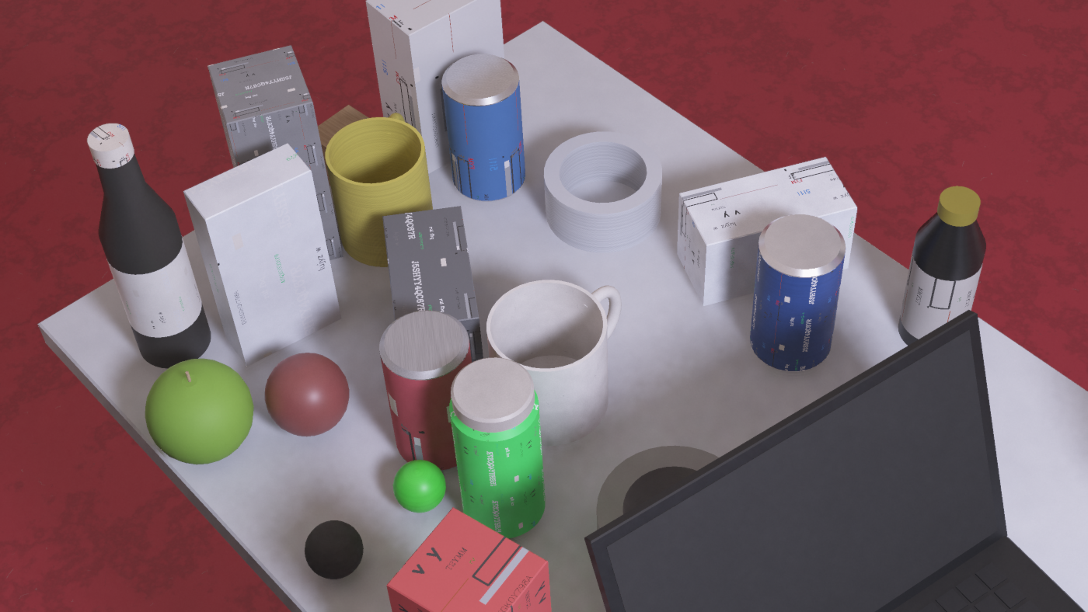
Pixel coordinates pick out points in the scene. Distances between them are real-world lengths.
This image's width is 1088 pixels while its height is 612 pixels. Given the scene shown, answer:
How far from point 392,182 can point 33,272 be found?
57.15 inches

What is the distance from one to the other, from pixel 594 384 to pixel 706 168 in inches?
12.31

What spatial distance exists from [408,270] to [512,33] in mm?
1735

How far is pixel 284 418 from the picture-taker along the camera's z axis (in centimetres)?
123.2

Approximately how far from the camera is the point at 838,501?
3.506 feet

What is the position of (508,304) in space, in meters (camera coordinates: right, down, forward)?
(-0.027, -0.001, 1.244)

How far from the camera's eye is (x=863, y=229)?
2.579 m

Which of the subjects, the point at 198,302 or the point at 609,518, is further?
the point at 198,302

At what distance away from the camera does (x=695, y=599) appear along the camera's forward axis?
1.031 m

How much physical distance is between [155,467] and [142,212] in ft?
3.889

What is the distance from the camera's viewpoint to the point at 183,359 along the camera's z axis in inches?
51.87

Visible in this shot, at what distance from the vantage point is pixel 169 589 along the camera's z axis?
7.172 feet

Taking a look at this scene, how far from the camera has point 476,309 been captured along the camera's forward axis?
1.240 m

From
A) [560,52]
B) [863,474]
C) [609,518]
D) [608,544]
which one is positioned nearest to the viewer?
[608,544]

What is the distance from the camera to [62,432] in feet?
7.775

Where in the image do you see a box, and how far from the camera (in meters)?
[265,252], 1.247 meters

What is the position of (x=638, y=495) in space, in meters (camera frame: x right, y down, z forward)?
(0.070, 0.140, 1.190)

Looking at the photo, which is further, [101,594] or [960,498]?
[101,594]
